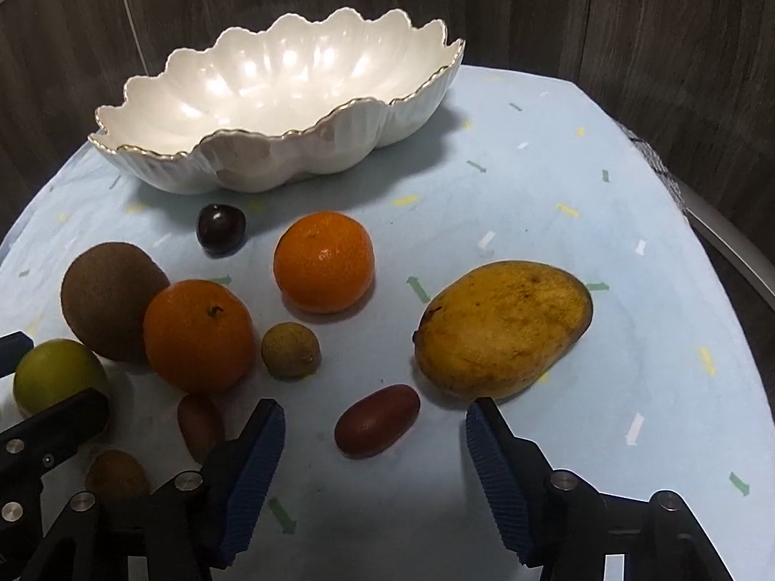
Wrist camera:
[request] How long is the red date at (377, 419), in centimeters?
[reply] 3.4 cm
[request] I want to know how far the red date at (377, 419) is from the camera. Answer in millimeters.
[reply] 125 mm
